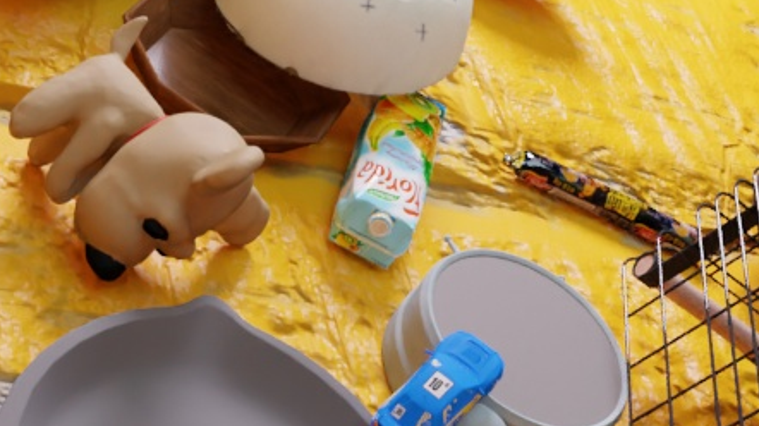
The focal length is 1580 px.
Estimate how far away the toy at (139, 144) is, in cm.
73.0
